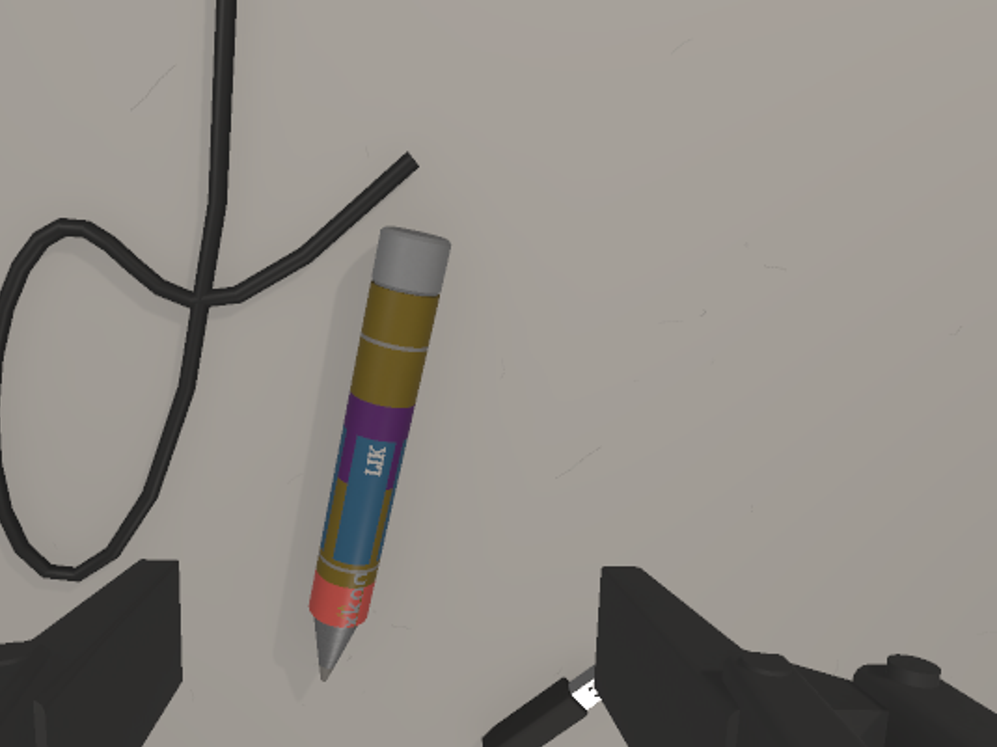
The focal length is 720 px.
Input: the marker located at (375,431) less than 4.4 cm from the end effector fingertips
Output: Nope.
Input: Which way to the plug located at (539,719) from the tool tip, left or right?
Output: right
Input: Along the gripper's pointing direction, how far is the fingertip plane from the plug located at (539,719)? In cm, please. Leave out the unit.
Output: 10.8
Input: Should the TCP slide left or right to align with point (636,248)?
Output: right
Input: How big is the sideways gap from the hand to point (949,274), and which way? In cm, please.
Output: right: 15.0
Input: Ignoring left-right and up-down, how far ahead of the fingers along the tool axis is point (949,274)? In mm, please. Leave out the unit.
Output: 87
